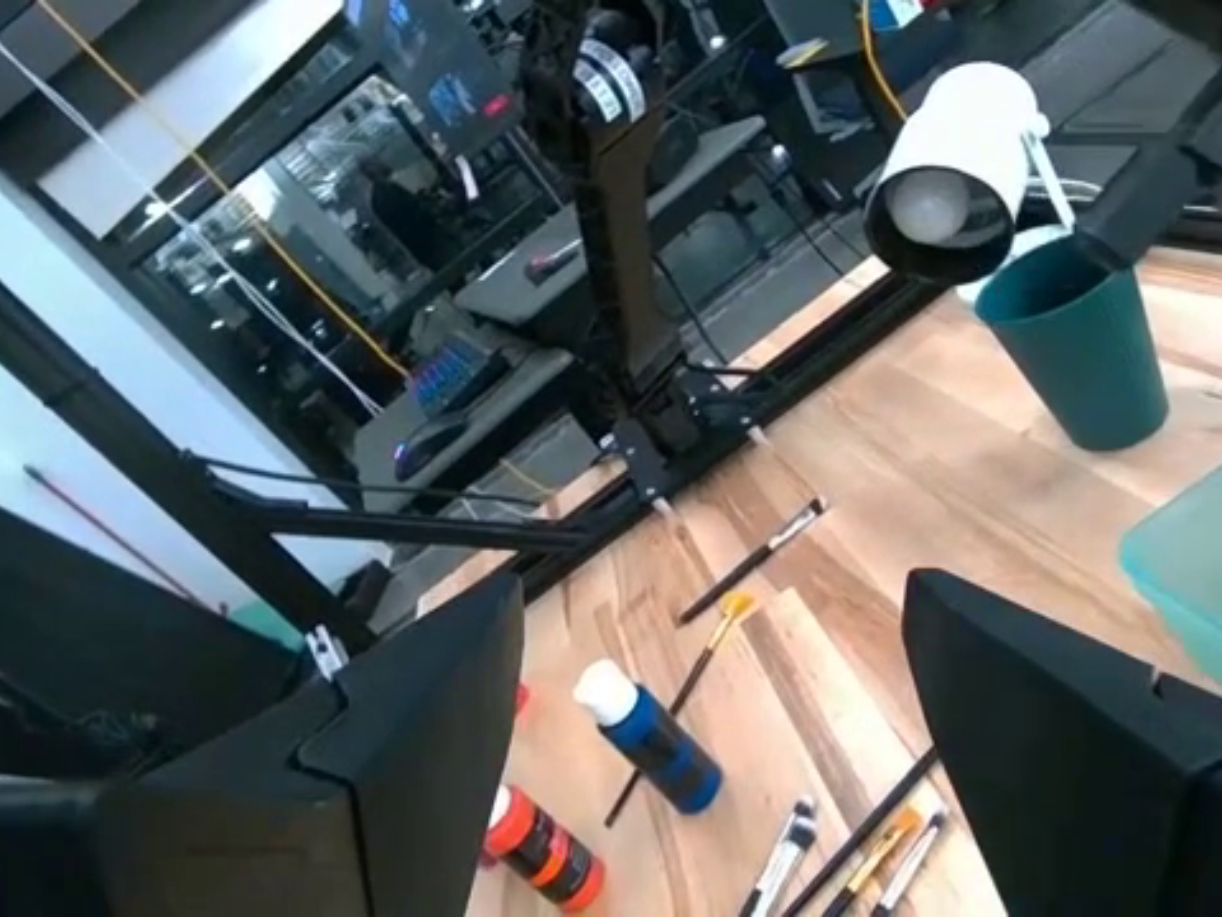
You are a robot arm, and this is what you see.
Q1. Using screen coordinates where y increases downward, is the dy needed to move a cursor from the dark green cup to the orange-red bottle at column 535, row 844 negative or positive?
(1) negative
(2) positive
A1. (2)

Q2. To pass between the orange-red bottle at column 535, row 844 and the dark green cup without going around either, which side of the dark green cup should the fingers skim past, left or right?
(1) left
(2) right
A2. (1)

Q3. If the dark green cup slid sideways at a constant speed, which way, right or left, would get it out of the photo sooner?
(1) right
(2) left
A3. (1)

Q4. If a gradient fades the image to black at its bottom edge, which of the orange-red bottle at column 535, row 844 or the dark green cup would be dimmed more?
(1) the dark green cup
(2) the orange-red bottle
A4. (2)

